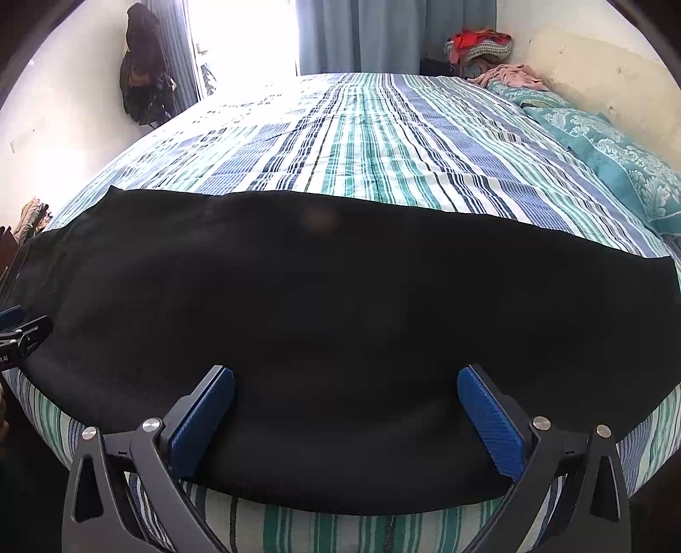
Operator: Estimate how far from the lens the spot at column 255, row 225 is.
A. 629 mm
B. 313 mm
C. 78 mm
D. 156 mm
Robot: D
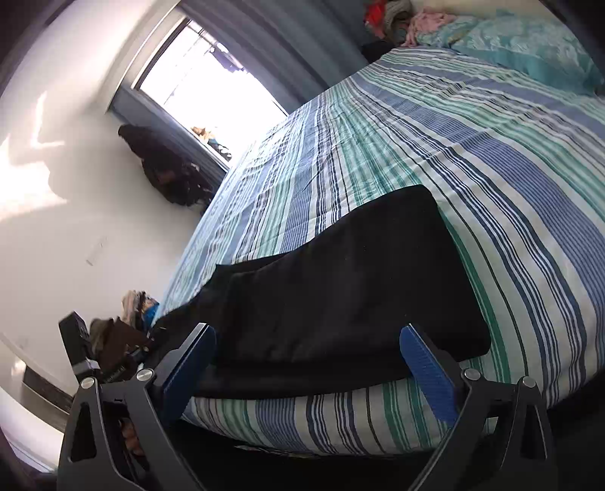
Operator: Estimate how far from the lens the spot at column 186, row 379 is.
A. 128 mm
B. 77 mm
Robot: B
